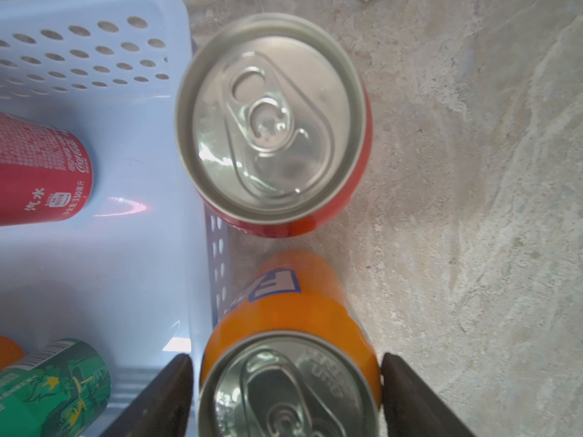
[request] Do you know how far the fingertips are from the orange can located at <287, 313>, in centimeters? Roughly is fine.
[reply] 3
